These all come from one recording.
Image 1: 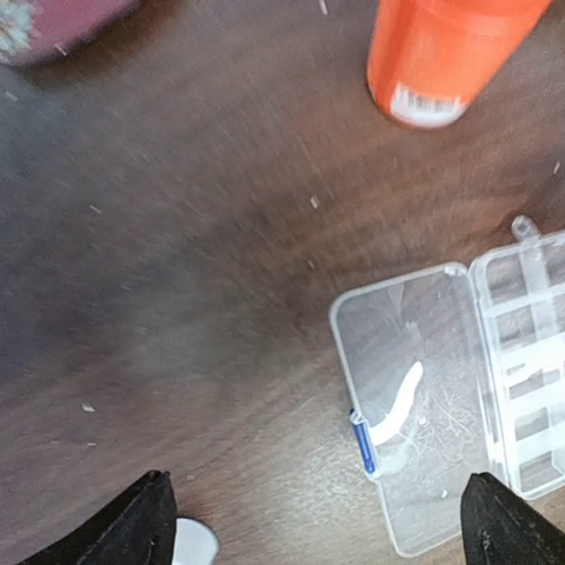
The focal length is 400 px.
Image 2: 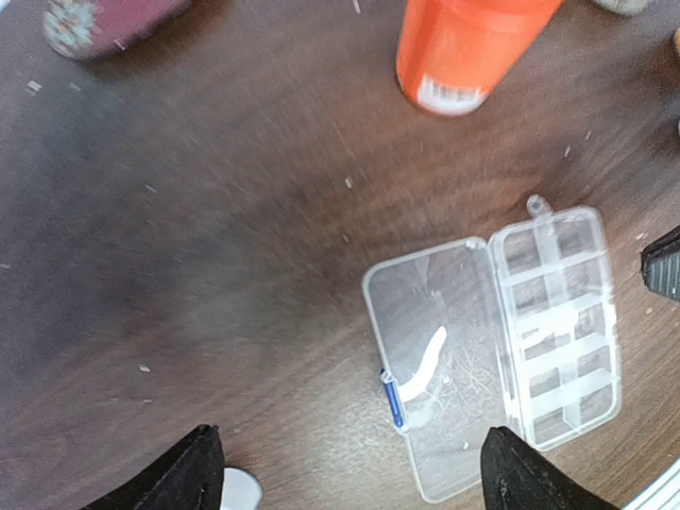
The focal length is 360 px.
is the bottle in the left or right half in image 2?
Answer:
right
